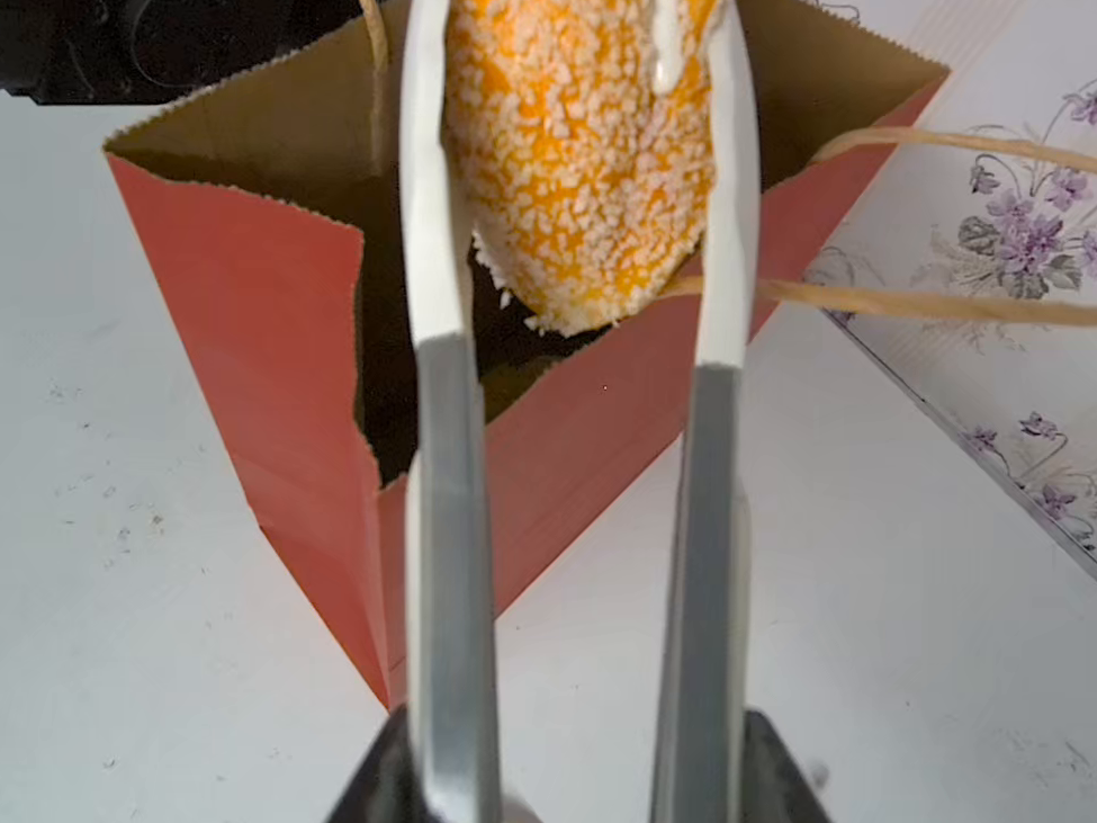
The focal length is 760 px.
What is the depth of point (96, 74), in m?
0.21
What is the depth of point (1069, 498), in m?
0.52
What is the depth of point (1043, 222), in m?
0.45
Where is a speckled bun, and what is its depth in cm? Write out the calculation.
Position in the image: (580, 157)
Edges: (450, 16), (715, 13)
Apparent span = √((715 − 450)² + (16 − 13)²) = 265 px
Actual span ≈ 4.1 cm
Depth = focal length × actual span ÷ apparent span = 760 × 4.1 ÷ 265 = 11.8 cm
